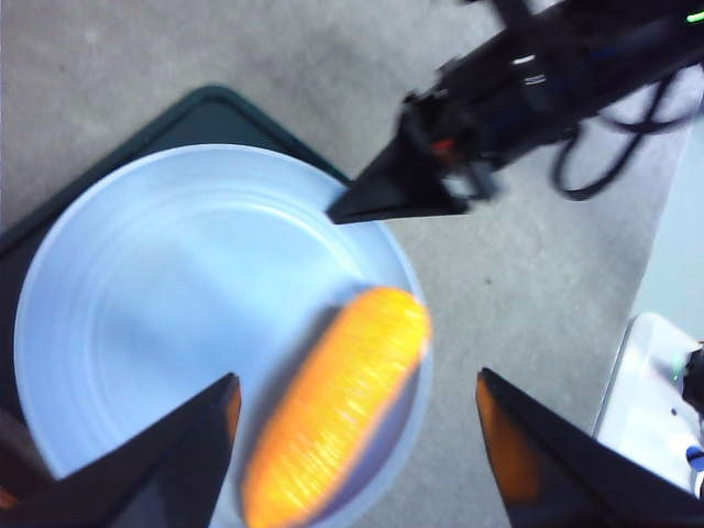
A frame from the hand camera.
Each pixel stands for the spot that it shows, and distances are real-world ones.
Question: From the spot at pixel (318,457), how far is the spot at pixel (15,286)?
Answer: 197mm.

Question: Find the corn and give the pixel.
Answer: (340,428)

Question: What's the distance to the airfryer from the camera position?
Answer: No airfryer visible.

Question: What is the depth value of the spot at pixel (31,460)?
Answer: 241mm.

